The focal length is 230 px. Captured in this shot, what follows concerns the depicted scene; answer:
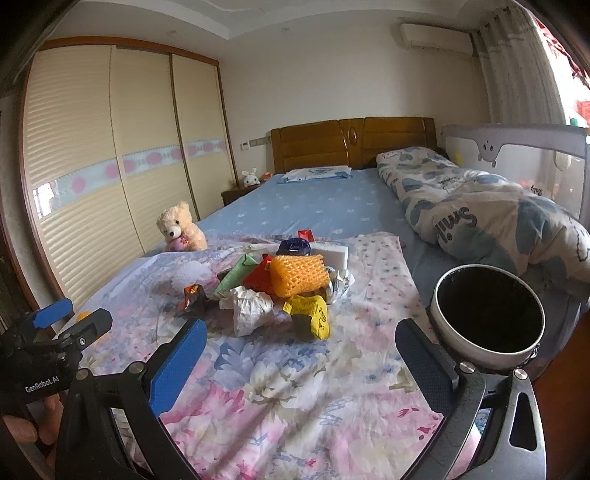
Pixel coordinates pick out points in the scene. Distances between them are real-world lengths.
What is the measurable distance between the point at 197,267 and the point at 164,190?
5.447 ft

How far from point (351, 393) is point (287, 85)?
2710 mm

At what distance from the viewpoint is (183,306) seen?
1.147 ft

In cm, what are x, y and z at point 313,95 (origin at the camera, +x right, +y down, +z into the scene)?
(14.9, -168.9, 200.8)

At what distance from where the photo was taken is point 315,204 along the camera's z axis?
120.8cm

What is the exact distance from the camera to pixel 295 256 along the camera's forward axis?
323mm

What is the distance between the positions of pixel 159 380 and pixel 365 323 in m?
0.273

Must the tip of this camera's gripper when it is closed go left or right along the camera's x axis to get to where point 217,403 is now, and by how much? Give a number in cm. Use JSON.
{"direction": "left", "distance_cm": 9.4}

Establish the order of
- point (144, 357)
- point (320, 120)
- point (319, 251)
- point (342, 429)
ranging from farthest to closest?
1. point (320, 120)
2. point (319, 251)
3. point (144, 357)
4. point (342, 429)

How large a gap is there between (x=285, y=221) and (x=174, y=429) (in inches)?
36.55

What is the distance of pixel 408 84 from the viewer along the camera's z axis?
5.457 feet

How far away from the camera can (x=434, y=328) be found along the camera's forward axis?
0.821 feet

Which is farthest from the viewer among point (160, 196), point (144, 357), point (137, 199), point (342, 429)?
point (160, 196)

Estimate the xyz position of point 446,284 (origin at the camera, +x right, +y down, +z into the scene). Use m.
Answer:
(0.238, 0.051, 0.312)

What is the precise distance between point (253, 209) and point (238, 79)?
6.710ft

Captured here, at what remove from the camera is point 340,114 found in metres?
2.036

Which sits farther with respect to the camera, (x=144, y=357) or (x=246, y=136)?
(x=246, y=136)

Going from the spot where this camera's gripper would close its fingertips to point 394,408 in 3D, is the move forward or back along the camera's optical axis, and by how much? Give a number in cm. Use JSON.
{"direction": "forward", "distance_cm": 4.1}

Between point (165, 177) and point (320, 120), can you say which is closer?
point (165, 177)

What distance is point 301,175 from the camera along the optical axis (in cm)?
204.5

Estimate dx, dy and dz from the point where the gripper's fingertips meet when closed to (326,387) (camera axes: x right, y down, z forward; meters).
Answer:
(0.027, 0.105, 0.081)

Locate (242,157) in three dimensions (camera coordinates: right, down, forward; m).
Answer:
(-0.709, -1.174, 2.543)

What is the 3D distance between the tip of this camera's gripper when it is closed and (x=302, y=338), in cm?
17.4

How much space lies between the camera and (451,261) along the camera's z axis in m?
0.486

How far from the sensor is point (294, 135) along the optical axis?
222.0 centimetres

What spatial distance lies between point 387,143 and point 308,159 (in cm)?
85.1

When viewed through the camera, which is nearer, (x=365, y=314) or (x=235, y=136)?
(x=365, y=314)
